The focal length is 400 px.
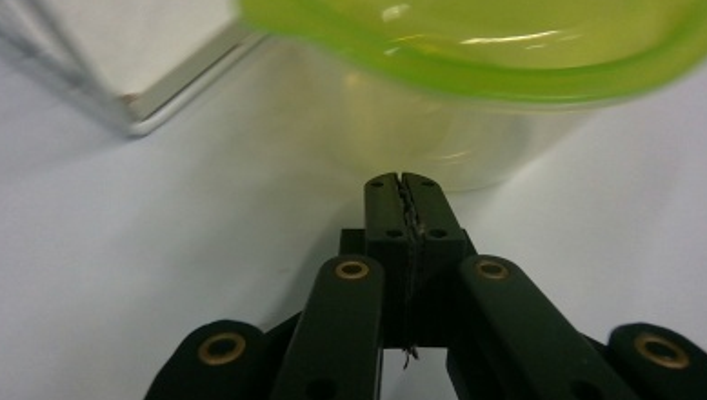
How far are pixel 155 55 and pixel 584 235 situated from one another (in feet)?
0.495

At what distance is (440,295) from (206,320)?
6.4cm

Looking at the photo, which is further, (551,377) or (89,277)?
(89,277)

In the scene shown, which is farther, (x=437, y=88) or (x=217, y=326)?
(x=437, y=88)

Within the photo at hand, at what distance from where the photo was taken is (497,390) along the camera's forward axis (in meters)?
0.061

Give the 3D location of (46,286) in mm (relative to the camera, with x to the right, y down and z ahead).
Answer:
(-83, 23, 109)

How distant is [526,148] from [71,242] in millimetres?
138

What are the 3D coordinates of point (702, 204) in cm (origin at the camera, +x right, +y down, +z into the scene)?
(11.5, 0.2, 12.6)

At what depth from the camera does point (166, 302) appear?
107mm

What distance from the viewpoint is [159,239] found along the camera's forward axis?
11.6 centimetres

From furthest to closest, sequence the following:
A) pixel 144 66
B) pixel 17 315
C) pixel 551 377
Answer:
pixel 144 66 > pixel 17 315 > pixel 551 377

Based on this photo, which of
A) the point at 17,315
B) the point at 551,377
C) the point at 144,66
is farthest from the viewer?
the point at 144,66

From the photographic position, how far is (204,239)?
11.6 centimetres

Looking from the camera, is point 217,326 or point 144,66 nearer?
point 217,326

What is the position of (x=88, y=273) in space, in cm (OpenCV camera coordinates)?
(-7.3, 2.0, 11.0)

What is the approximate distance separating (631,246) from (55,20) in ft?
0.676

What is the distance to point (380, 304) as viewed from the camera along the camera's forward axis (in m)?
0.064

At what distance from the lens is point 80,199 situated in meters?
0.121

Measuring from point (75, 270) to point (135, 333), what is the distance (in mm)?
27

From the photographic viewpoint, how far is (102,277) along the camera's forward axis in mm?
110

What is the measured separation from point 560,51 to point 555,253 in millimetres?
92

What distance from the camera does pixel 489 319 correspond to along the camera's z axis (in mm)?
61

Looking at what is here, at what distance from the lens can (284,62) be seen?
0.490 ft
